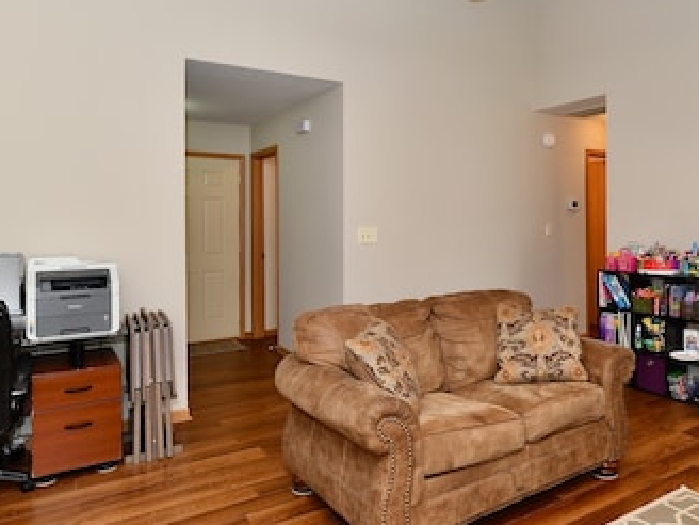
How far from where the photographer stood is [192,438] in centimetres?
390

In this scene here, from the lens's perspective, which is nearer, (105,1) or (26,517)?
(26,517)

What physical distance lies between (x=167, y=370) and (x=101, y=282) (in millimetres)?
606

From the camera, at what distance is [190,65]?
13.7 ft

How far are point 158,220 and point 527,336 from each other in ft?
8.06

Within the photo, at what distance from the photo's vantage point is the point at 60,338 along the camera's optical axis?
3.37 m

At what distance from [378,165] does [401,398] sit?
255cm

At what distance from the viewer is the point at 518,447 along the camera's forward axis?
253 cm

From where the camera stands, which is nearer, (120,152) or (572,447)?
(572,447)

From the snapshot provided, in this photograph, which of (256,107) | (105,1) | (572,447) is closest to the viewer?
(572,447)

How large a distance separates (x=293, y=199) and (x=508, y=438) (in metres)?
3.62

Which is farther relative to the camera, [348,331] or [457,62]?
[457,62]

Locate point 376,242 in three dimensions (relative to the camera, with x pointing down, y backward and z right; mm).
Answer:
(-170, -4747, 240)

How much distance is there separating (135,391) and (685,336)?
3.70 m

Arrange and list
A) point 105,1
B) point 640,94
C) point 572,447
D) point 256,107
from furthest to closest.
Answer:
point 256,107
point 640,94
point 105,1
point 572,447

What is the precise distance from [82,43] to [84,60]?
10cm

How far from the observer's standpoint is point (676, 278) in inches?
158

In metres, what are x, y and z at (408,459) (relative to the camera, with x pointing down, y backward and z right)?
(0.74, -2.27, 0.24)

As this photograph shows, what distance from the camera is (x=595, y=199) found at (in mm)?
6330

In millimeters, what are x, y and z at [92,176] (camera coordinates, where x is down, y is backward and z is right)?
(-537, -3855, -1516)

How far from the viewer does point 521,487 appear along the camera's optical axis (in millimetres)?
2582

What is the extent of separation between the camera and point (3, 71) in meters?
3.60

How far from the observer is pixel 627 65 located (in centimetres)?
455
